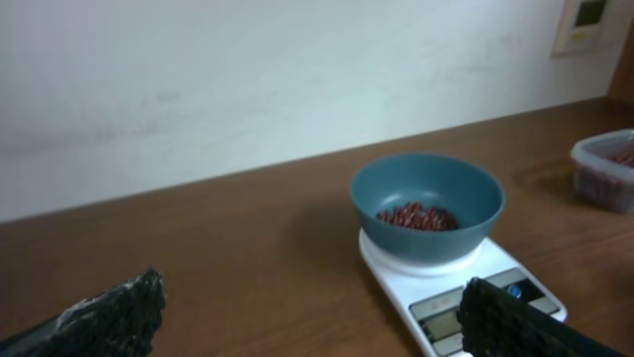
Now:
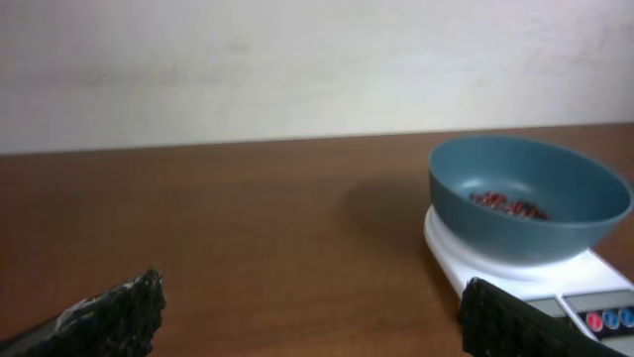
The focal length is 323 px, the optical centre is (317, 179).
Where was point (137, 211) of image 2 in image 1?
[91, 275]
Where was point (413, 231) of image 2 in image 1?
[352, 247]
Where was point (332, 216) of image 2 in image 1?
[280, 246]
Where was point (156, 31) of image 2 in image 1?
[82, 93]
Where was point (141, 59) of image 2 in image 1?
[71, 121]
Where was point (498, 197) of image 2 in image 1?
[417, 206]
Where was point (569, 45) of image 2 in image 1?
[463, 58]
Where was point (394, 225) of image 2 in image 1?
[335, 245]
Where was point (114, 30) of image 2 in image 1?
[37, 97]
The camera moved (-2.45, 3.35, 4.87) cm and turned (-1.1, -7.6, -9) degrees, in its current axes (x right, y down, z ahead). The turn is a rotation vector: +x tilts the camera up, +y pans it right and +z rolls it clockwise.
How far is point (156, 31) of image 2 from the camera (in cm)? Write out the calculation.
Match in image 1: (82, 93)
Lens distortion: small
Without the rotation = (82, 93) rotated by (1.1, 7.6, 9) degrees = (156, 63)
Parallax in y = 63 − 31 = 32 px
Pixels from centre = 63 − 179 = -116 px
Depth = (focal length × move down − pixels from centre × move ahead) ÷ parallax = (323 × 3.35 − (-116) × 4.87) ÷ 32 = (1082.05 − (-564.92)) ÷ 32 = 1646.97 ÷ 32 = 51.5 cm
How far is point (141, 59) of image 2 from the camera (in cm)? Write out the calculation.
Match in image 1: (71, 121)
Lens distortion: small
Without the rotation = (71, 121) rotated by (1.1, 7.6, 9) degrees = (143, 88)
Parallax in y = 88 − 59 = 29 px
Pixels from centre = 88 − 179 = -91 px
Depth = (focal length × move down − pixels from centre × move ahead) ÷ parallax = (323 × 3.35 − (-91) × 4.87) ÷ 29 = (1082.05 − (-443.17)) ÷ 29 = 1525.22 ÷ 29 = 52.6 cm
